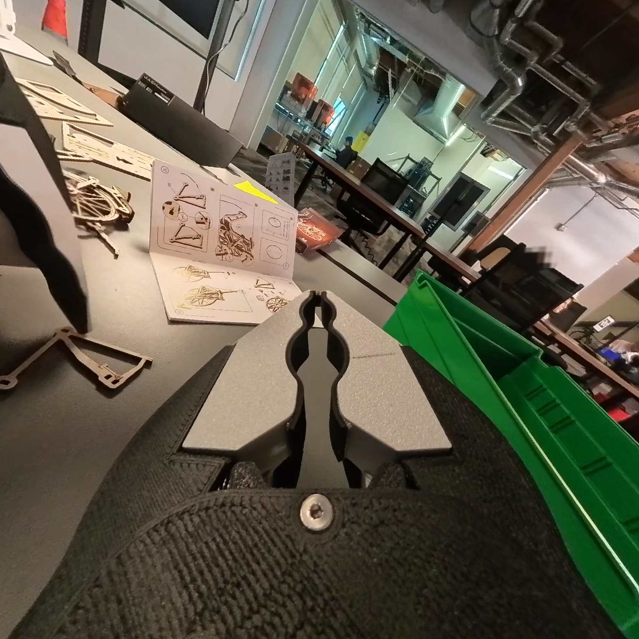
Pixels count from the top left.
The depth of point (424, 17) is 3719 millimetres.
Point (244, 386) is at a depth of 81 millimetres.
The estimated depth of point (197, 293) from the camera is 242 millimetres.
As for point (19, 545) and point (44, 341), the farther away is point (44, 341).
From the viewpoint of this photo, point (589, 437) is 275 millimetres away.
Looking through the camera, point (475, 228) is about 3873 millimetres away.
The estimated distance from point (19, 545) to point (424, 17) is 5677 millimetres.
